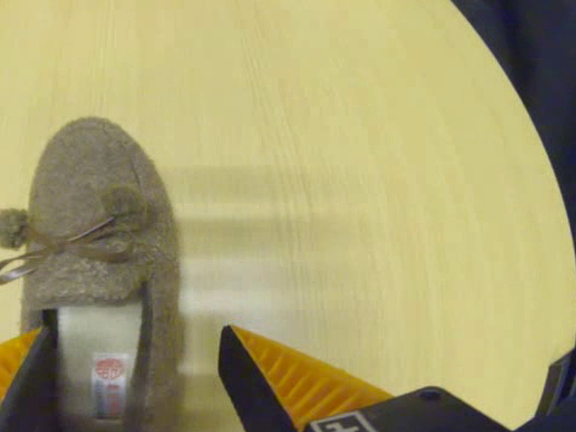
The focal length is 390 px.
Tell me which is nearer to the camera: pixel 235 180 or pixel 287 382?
pixel 287 382

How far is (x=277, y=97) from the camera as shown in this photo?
0.311 metres

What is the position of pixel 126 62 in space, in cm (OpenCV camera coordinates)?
(-13.1, -15.1, 28.7)

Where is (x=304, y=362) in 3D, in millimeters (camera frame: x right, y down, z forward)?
(10, 58, 129)

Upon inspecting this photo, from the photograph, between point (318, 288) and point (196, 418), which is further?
point (318, 288)

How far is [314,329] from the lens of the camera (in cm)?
24.3

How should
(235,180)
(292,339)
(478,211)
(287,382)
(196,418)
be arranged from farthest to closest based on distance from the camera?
1. (478,211)
2. (235,180)
3. (292,339)
4. (196,418)
5. (287,382)

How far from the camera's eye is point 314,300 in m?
0.251

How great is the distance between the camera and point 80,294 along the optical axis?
0.145 m

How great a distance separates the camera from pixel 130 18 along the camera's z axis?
12.24 inches

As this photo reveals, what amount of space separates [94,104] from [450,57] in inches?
16.18

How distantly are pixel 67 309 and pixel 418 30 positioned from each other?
48.8 cm

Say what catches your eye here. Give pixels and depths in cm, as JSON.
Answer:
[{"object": "table", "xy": [330, 107], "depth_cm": 32.3}]

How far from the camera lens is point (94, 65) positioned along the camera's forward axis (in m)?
0.278

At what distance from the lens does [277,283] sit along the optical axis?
24.9 cm

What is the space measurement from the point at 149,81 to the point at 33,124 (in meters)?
0.104

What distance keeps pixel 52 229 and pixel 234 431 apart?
0.174 meters

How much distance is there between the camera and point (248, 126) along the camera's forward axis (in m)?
0.292
